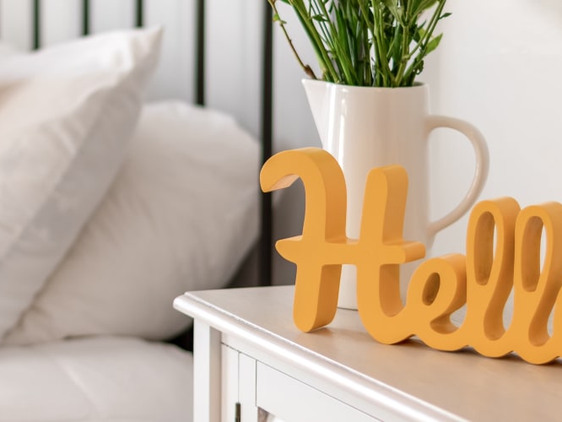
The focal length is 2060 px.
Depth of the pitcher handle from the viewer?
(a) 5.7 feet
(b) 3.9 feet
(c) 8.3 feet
a
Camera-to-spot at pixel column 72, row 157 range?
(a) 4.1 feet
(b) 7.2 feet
b
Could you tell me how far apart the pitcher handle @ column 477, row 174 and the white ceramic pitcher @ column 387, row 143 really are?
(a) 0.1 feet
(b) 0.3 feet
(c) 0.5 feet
b
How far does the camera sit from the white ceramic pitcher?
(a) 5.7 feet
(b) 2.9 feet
a
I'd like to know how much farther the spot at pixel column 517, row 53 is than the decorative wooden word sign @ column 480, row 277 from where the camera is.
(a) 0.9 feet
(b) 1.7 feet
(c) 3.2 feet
a
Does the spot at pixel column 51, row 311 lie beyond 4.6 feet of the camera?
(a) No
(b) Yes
b
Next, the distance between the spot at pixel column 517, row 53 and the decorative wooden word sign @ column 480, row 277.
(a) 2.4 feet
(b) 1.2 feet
b
